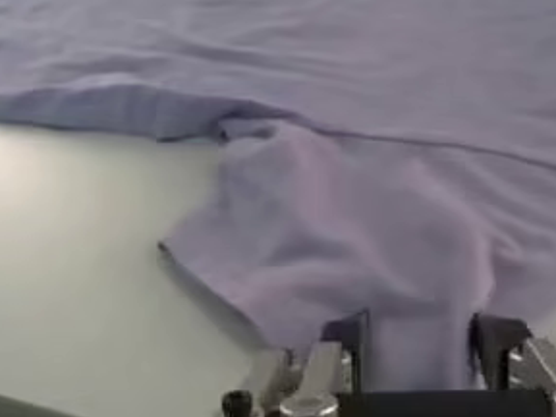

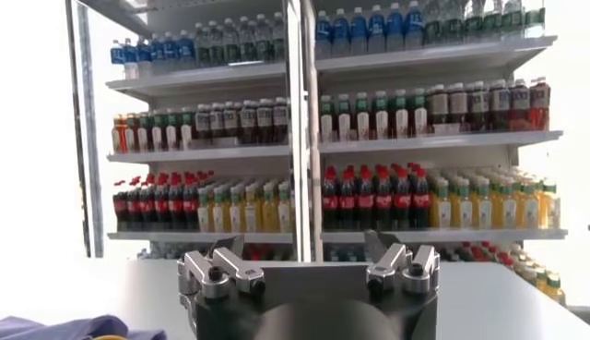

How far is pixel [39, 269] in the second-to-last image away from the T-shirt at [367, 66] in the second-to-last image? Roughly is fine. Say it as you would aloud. Two hundred twelve millimetres.
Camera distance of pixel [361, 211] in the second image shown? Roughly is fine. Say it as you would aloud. One thousand one hundred ninety-four millimetres.
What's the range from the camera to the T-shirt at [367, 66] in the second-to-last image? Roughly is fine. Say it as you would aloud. Three hundred eighty-seven millimetres.
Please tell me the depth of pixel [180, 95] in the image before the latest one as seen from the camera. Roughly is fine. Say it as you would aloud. Three hundred fifty-two millimetres.
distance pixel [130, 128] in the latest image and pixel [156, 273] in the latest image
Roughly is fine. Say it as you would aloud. Nine hundred thirty millimetres.
